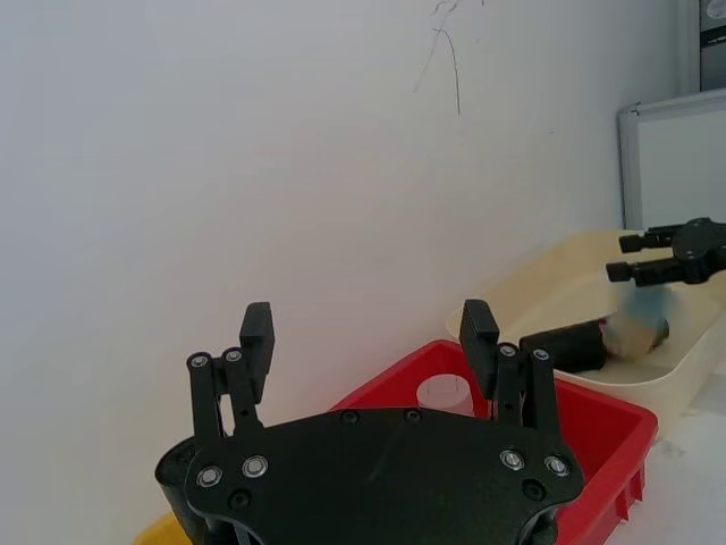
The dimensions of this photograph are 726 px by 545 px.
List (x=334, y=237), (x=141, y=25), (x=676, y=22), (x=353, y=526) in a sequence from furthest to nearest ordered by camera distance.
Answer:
(x=676, y=22) → (x=334, y=237) → (x=141, y=25) → (x=353, y=526)

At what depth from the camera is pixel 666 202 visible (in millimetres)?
857

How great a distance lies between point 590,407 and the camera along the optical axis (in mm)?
402

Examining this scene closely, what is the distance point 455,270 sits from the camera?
656mm

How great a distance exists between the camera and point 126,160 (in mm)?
358

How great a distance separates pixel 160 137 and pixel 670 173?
0.887m

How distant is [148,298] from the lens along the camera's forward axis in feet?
1.258

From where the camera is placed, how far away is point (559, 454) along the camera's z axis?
0.379ft

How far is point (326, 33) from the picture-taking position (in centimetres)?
45.5

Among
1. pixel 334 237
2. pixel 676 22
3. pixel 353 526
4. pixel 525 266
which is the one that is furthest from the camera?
pixel 676 22

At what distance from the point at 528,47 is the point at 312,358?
0.561 meters

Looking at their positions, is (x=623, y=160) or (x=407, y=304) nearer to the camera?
(x=407, y=304)

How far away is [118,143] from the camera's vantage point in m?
0.352

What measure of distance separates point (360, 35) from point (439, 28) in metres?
0.131

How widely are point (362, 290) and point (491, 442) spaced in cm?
42.6

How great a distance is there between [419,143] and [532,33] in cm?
29.6

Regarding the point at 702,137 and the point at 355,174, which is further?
the point at 702,137

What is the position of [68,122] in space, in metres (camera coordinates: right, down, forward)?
(-0.219, -0.114, 0.330)

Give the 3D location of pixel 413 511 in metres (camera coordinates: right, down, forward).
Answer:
(0.012, 0.055, 0.103)

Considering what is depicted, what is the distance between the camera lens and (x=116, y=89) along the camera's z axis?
345 millimetres

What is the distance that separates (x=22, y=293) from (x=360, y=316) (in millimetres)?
333

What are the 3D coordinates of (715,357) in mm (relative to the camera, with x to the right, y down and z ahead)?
(398, 93, 498)

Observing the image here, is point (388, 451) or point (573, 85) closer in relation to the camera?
point (388, 451)
